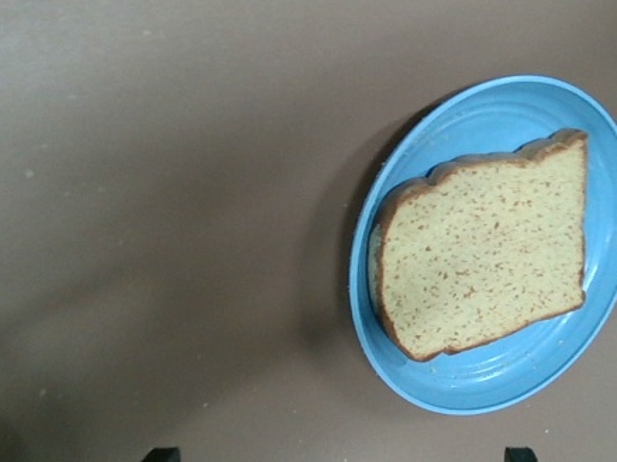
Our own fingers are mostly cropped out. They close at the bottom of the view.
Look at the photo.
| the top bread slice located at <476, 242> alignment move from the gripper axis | 6.3 cm right / 5.6 cm up |
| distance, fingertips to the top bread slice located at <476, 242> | 16.2 cm |
